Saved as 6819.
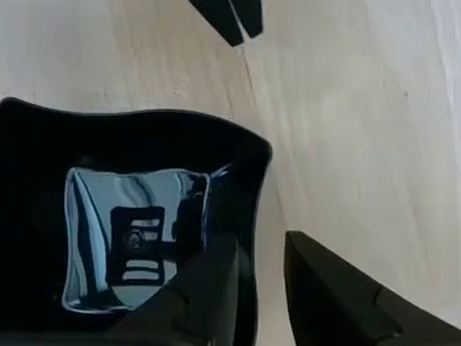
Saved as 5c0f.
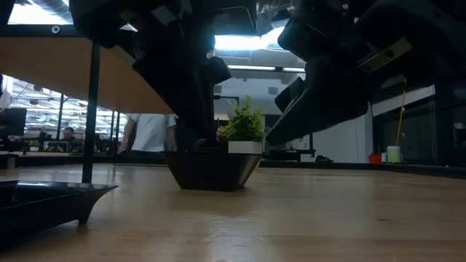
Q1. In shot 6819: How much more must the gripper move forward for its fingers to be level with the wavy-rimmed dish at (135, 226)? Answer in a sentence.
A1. The forward distance from the fingertips along the tool axis to the wavy-rimmed dish at (135, 226) is 40 millimetres.

